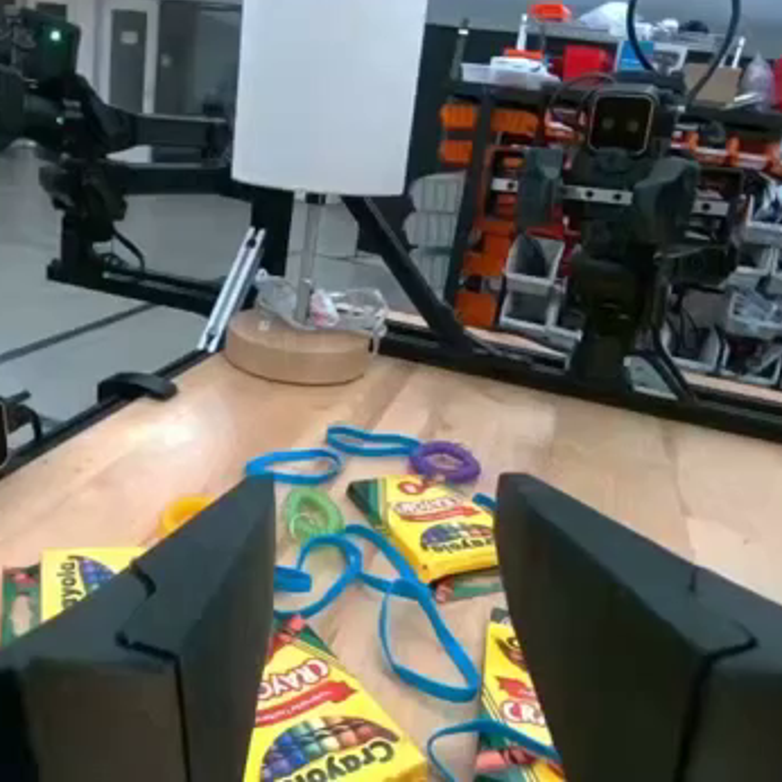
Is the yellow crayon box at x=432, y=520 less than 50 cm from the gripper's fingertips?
Yes.
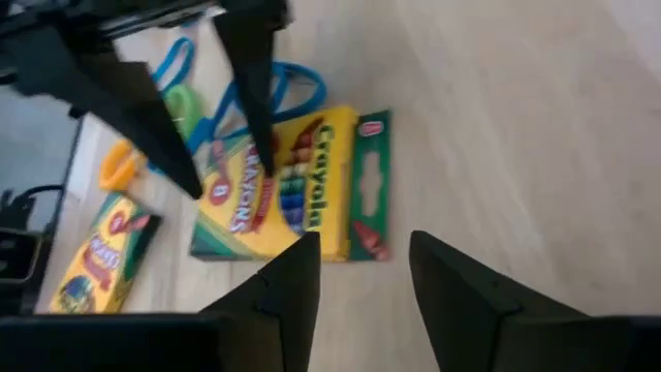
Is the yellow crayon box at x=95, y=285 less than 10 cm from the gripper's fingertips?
No.
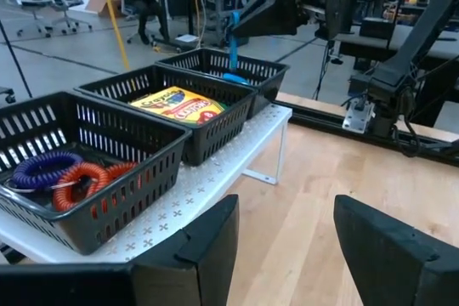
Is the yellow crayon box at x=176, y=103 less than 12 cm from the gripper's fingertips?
No.
